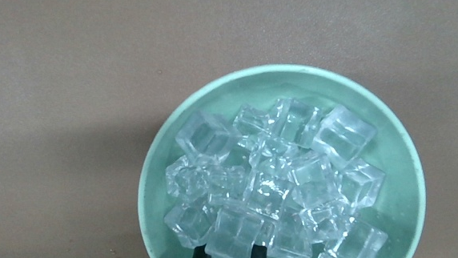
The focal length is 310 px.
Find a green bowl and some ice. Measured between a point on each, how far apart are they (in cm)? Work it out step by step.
Green bowl: at (397, 213), depth ~ 15.3 cm
Ice: at (343, 134), depth ~ 15.3 cm
Difference in the image plane ~ 4.8 cm
Depth difference = 15.3 - 15.3 = 0.0 cm
Total distance = sqrt(difference in the image plane**2 + depth difference**2) = sqrt(4.8**2 + 0.0**2) = 4.8 cm
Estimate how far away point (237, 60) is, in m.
0.186
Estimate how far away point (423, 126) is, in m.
0.192
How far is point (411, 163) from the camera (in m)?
0.138
